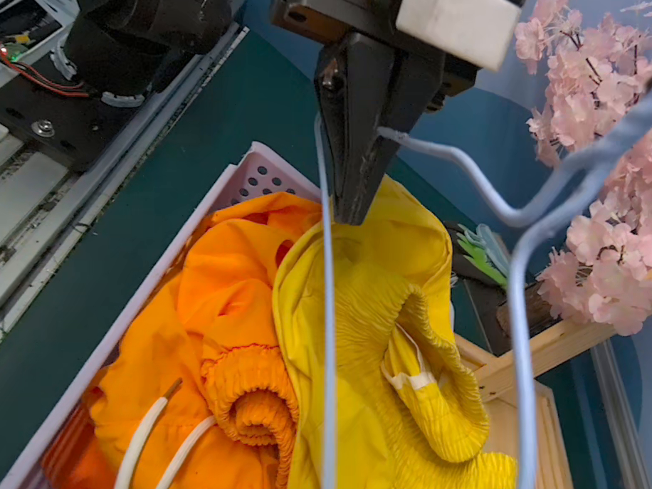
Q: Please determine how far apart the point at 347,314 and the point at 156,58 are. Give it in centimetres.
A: 29.3 cm
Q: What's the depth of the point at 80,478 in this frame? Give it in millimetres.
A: 312 mm
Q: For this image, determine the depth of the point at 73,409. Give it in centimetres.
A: 28.2 cm
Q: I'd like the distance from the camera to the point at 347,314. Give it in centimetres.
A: 31.0 cm
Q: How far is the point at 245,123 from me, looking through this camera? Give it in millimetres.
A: 630 mm
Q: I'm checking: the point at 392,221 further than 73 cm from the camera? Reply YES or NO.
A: NO
